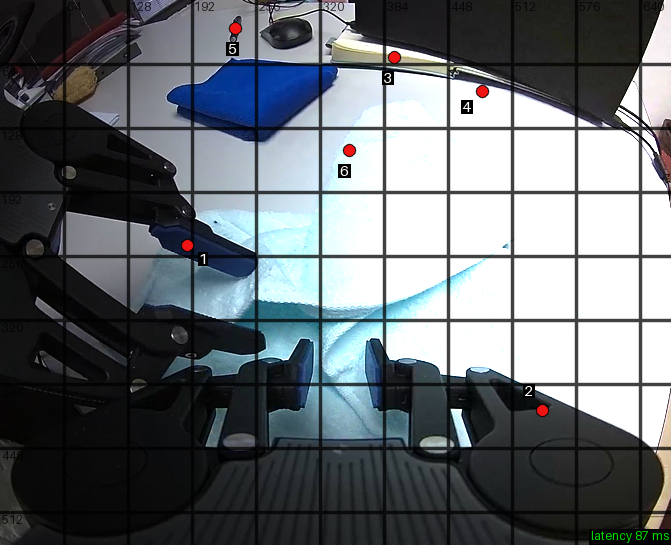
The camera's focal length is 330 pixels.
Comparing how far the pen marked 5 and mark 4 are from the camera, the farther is the pen marked 5.
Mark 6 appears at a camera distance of 0.216 m.
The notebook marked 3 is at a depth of 0.309 m.
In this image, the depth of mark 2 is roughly 0.061 m.
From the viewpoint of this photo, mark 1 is 0.148 m away.
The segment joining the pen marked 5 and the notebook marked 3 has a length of 0.331 m.
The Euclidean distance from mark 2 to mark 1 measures 0.154 m.
